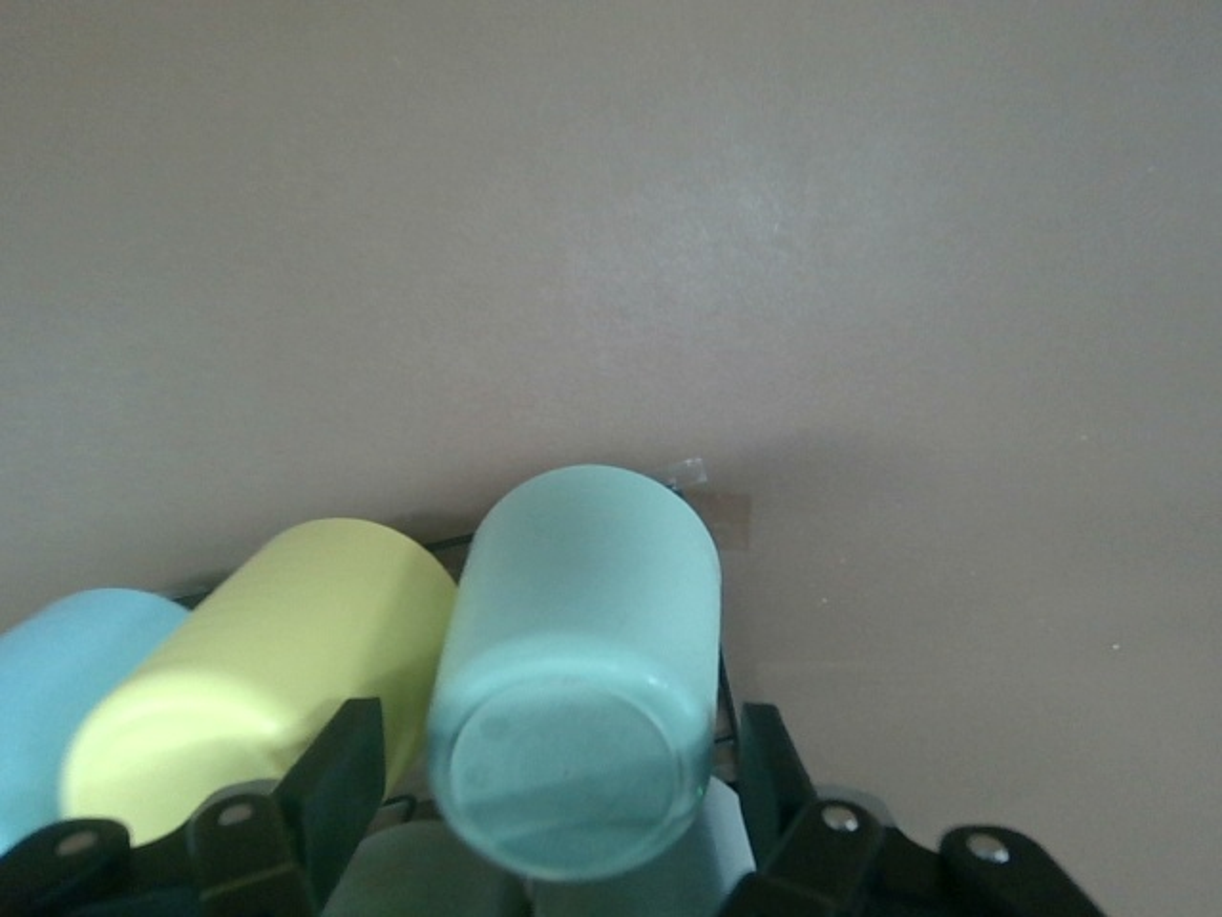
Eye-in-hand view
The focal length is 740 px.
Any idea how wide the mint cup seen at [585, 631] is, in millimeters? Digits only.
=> 56
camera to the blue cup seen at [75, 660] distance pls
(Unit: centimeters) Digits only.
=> 19
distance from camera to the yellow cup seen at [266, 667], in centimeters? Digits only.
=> 15
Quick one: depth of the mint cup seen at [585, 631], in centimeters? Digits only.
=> 14
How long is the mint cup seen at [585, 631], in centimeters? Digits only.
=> 10
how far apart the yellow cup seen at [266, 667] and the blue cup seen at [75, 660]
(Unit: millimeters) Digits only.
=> 78
